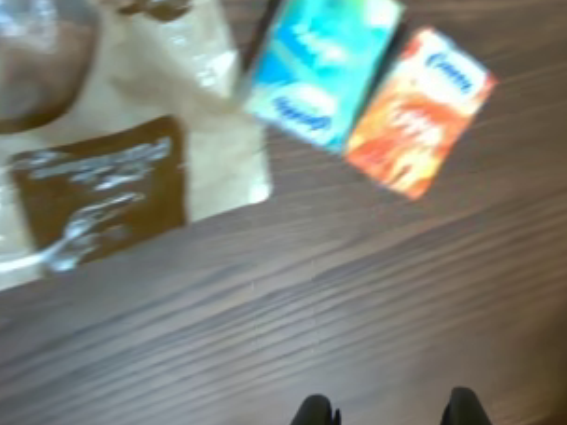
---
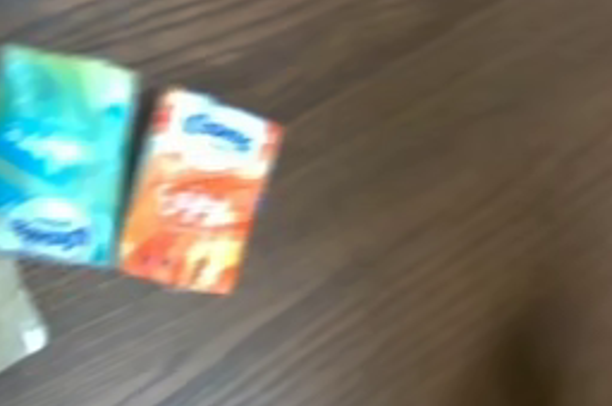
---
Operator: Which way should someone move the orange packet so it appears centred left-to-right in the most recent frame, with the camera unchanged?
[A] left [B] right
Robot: [B]
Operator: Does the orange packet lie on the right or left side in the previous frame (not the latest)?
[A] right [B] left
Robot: [A]
